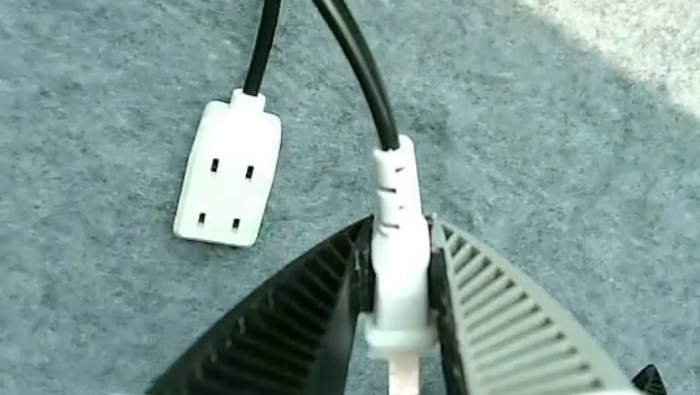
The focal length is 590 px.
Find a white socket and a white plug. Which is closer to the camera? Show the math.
White socket: at (229, 170), depth ≈ 20.7 cm
White plug: at (398, 278), depth ≈ 11.7 cm
Compare the depths: 11.7 < 20.7
Answer: white plug
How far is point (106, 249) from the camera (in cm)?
22.9
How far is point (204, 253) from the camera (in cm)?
23.7
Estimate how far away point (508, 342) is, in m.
0.090
